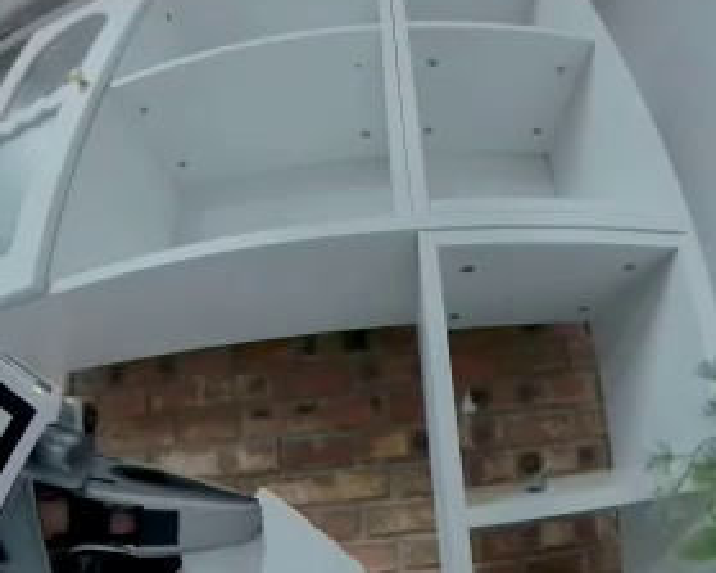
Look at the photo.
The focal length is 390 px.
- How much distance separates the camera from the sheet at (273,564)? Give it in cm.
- 17.4 cm.
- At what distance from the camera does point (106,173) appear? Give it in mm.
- 534 mm.
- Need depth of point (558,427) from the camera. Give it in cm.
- 52.9 cm.
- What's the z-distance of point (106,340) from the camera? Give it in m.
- 0.530 m.
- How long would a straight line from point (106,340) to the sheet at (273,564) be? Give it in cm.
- 47.9 cm.
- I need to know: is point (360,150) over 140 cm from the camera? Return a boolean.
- False
